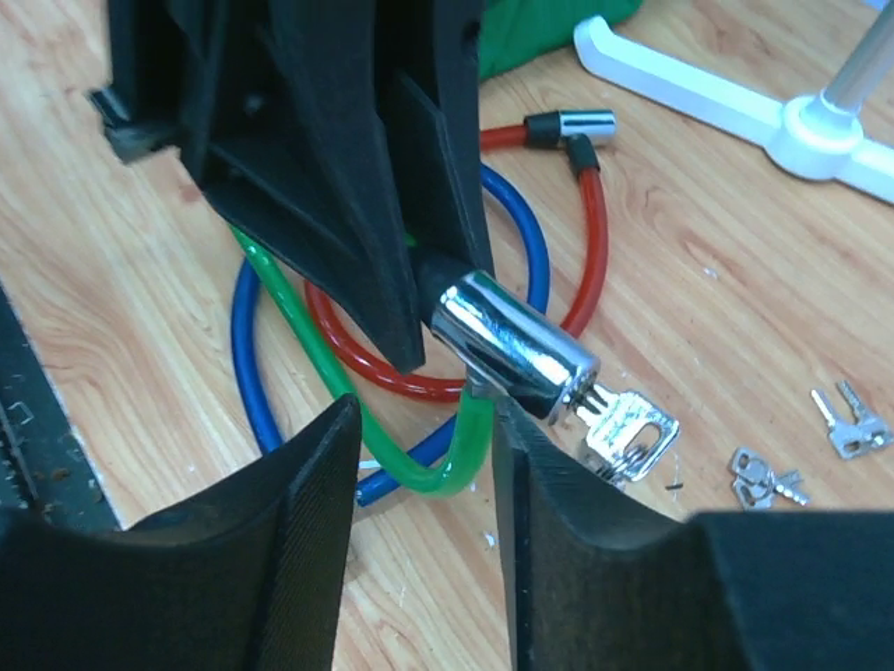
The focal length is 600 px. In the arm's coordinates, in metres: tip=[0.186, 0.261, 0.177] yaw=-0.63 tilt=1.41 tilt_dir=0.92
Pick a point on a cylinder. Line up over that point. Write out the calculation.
Cylinder: at (513, 348)
Going straight down, the gripper lands at: (409, 546)
Error right in the image ≈ 0.019 m
Error up in the image ≈ 0.010 m
Image right, in the arm's axes = (cos(yaw), sin(yaw)) = (cos(-0.63), sin(-0.63)) = (0.808, -0.589)
Image up, in the arm's axes = (-sin(yaw), cos(yaw)) = (0.589, 0.808)
Move = error right × image right + error up × image up = 0.019 × (0.808, -0.589) + 0.010 × (0.589, 0.808) = (0.021, -0.003) m
Goal = tip + move = (0.186, 0.261) + (0.021, -0.003) = (0.207, 0.258) m
Distance to move = √(0.021² + (-0.003)²) = 0.021 m
Lined up before moving (within 0.02 m)? 0.021 ≥ 0.02, so no
